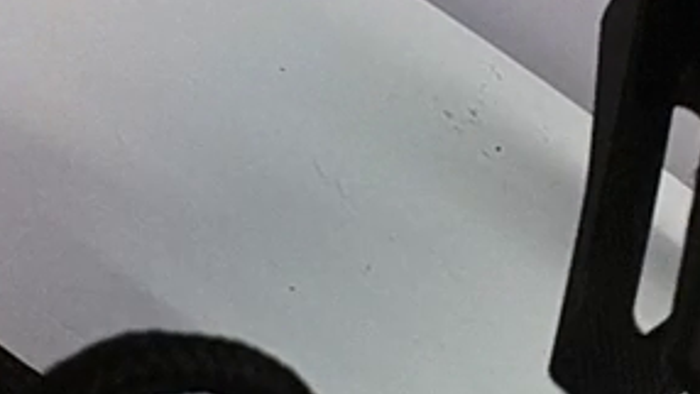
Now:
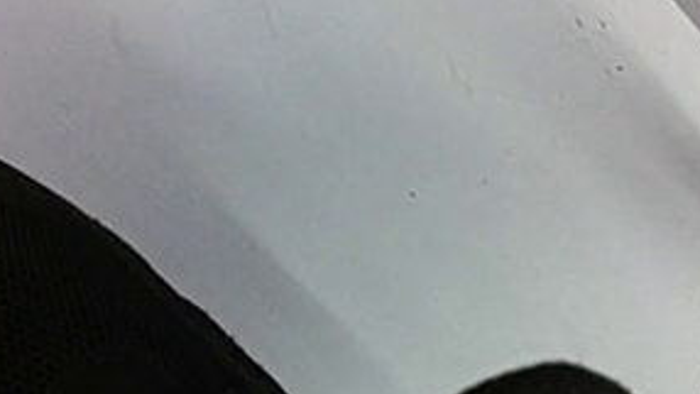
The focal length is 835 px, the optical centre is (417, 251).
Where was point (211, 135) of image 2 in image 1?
[75, 254]
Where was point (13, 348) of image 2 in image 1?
out of view
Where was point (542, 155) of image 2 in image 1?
[426, 236]
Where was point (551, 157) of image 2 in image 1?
[437, 237]
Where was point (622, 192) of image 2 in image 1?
[520, 259]
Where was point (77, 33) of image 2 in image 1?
out of view
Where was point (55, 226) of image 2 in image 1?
out of view
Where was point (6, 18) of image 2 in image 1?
out of view
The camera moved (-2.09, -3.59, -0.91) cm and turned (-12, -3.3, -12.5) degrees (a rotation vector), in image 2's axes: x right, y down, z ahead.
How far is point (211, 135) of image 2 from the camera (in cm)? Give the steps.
Same point in image 1: (75, 254)
Lens distortion: too large to triangulate
Estimated depth ≈ 25.4 cm
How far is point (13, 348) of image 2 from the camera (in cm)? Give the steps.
Same point in image 1: out of view, so can't triangulate
Estimated depth ≈ 11.9 cm
